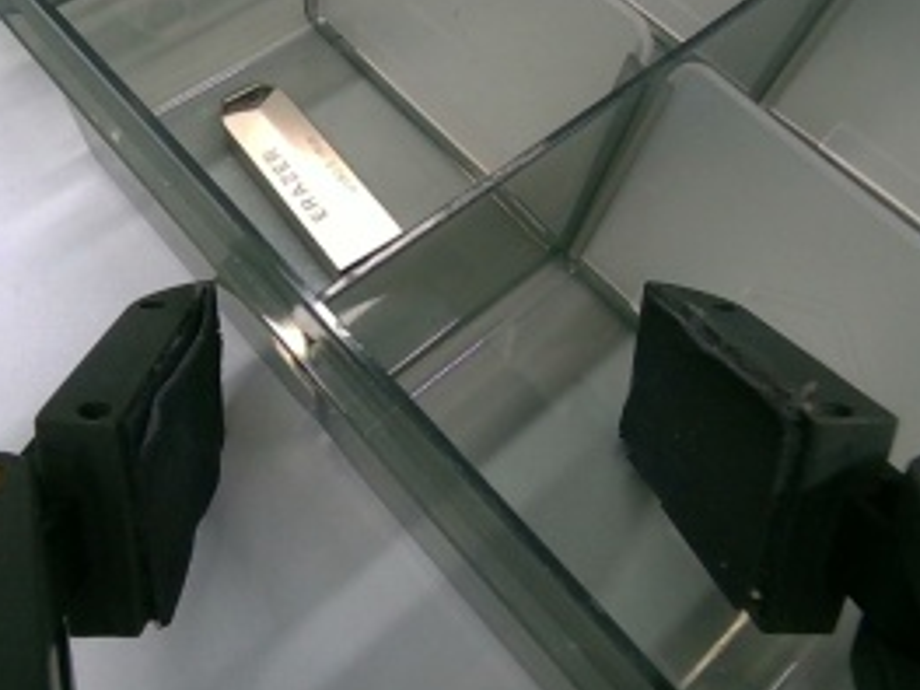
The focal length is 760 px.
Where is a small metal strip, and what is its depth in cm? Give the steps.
Pixel: (348, 225)
Edge pixels: (276, 197), (330, 152)
Span in the image = sqrt((330 - 276)**2 + (197 - 152)**2) = 70 px
Actual span ~ 1.1 cm
Depth = focal length * actual span / span in the image = 760 * 1.1 / 70 = 11.9 cm
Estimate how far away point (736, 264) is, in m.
0.091
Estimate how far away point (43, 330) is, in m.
0.112
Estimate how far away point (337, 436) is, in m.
0.103
